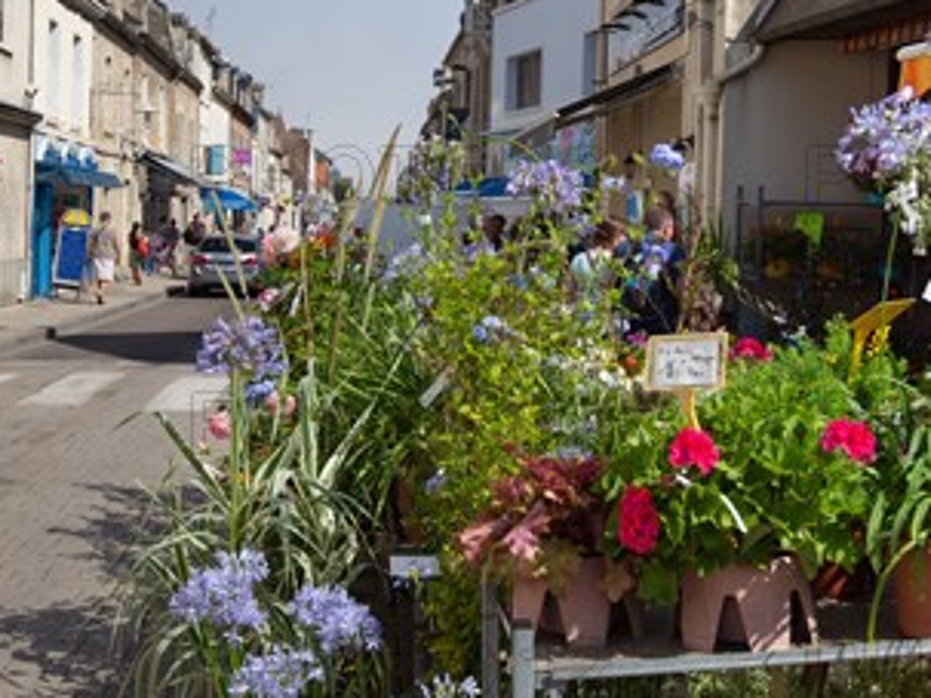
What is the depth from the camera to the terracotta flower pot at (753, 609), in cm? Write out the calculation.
Edges: (678, 621), (812, 601)
True span across the view ≈ 27.3 cm
Apparent span = √((812 - 678)² + (621 - 601)²) = 135 px
Focal length ≈ 1330 px
Depth = focal length · true span / apparent span = 1330 · 27.3 / 135 = 269.0 cm
